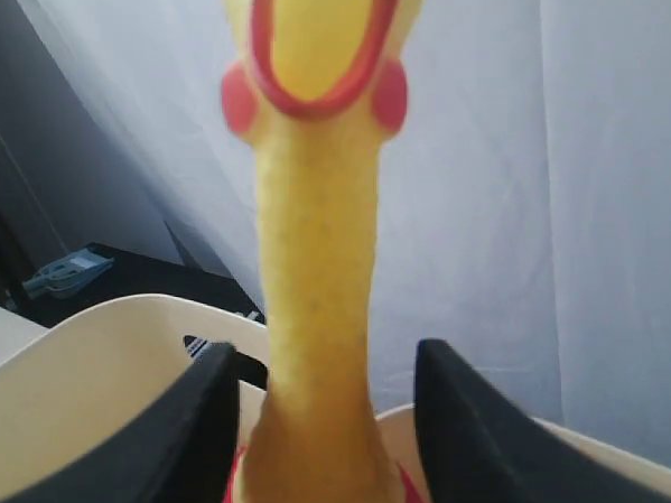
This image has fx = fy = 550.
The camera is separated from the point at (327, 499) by 103 mm.
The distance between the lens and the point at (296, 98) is 85 mm.
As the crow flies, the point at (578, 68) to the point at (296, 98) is 261 mm.
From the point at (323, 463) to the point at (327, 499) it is 7 mm.
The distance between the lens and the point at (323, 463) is 102 mm.
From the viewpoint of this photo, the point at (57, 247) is 1591 mm away.
